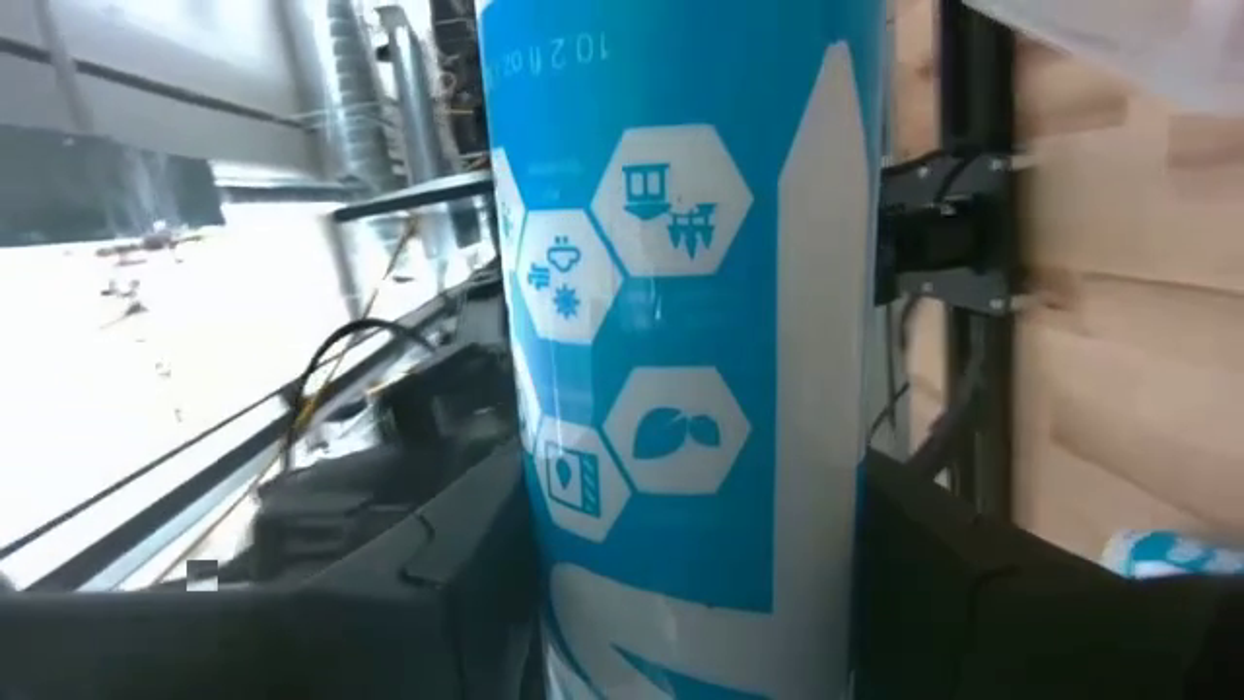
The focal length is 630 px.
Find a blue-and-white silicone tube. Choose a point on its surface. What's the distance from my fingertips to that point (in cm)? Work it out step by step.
Where the fingertips would meet: pixel (677, 460), depth ≈ 10.9 cm
Blue-and-white silicone tube: pixel (685, 109), depth ≈ 6.2 cm
Ahead = object depth - fingertip depth = 6.2 - 10.9 = -4.7 cm
Right of the fingertips ≈ -0.4 cm
Down from the fingertips ≈ -4.2 cm
Total distance = √(ahead² + right² + down²) = √((-4.7)² + (-0.4)² + (-4.2)²) = 6.3 cm
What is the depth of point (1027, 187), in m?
0.470
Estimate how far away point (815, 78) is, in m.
0.062
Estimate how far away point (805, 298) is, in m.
0.067
